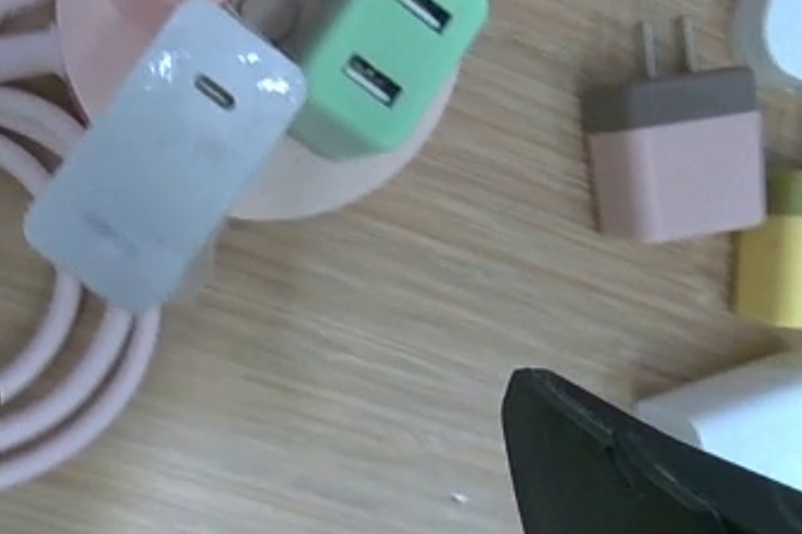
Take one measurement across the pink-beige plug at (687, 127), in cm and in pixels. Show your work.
Physical size ≈ 4.5 cm
Opposite edges: (588, 141), (760, 117)
Apparent size = √((760 - 588)² + (141 - 117)²) = 174 px
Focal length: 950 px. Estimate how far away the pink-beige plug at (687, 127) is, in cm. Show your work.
Depth = focal length × physical size / apparent size = 950 × 4.5 / 174 = 24.6 cm
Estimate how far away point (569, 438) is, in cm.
12.1
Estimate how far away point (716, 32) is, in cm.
28.0
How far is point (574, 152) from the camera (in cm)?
27.4
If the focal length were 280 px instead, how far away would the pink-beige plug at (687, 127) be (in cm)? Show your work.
Depth = focal length × physical size / apparent size = 280 × 4.5 / 174 = 7.2 cm
